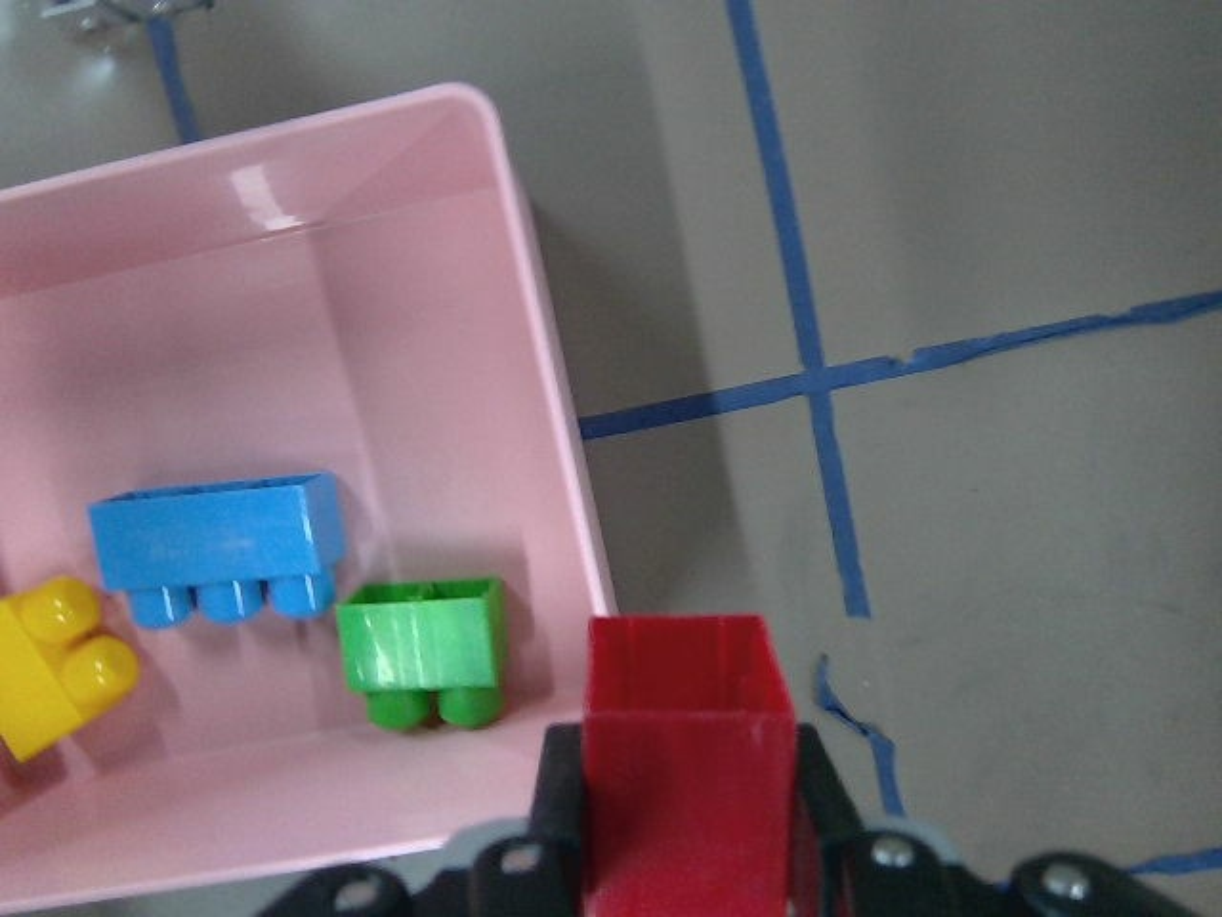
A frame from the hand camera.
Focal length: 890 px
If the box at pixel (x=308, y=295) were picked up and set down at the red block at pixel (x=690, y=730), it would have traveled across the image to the right.
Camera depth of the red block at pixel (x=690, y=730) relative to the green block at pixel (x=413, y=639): closer.
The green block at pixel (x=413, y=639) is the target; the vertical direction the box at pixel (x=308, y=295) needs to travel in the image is down.
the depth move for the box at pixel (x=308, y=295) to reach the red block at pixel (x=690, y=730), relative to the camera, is closer
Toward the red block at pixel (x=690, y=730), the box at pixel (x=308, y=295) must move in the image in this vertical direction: down.
